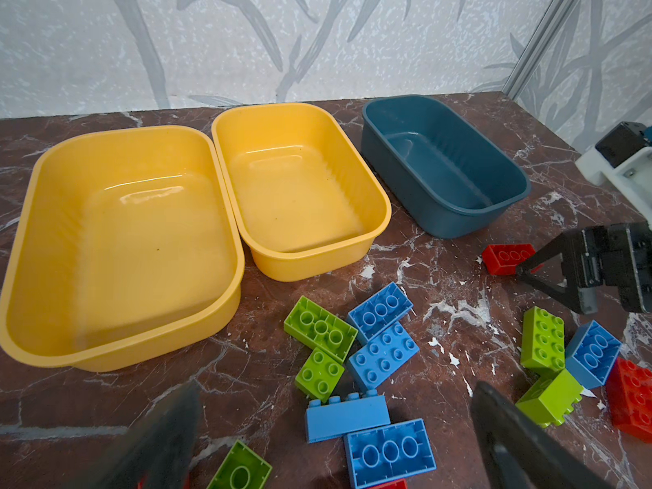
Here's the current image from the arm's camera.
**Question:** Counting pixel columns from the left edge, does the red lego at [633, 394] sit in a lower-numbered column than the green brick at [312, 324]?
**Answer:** no

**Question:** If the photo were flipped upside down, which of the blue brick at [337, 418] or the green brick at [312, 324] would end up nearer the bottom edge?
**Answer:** the green brick

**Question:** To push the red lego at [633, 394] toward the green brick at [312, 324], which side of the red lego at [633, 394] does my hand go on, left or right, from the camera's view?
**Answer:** right

